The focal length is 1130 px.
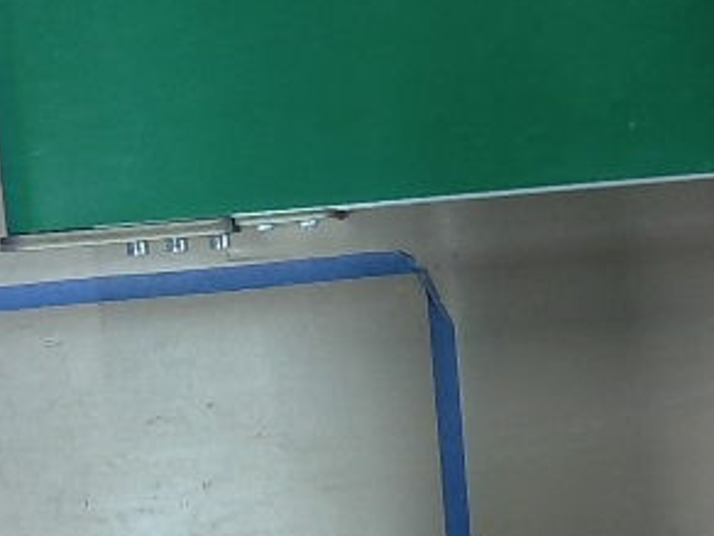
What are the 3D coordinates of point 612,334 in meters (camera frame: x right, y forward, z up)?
(0.102, 0.451, -0.026)

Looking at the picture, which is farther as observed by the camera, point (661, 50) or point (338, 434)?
point (338, 434)

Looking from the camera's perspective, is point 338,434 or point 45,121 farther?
point 338,434

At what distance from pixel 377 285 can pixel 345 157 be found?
0.084 m

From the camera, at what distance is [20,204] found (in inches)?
15.15

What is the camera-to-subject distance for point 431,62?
38.3 centimetres

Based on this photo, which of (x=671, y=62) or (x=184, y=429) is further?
(x=184, y=429)

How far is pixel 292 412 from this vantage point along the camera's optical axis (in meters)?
0.455

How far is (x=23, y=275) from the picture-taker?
1.497 ft

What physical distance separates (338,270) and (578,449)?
0.395 feet

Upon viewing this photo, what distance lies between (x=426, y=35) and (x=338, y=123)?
41 millimetres

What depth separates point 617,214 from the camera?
17.74 inches

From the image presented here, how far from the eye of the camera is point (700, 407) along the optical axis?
0.451 m

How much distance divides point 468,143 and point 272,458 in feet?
0.516

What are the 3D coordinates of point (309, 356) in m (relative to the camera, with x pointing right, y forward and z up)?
(-0.019, 0.454, -0.036)

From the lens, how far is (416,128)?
38.2cm

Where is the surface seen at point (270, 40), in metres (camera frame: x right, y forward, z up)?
(-0.029, 0.384, 0.076)

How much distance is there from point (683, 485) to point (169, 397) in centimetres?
21.1

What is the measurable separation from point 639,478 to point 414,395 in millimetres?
97

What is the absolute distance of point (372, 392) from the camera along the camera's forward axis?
454 mm

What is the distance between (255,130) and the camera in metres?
0.384
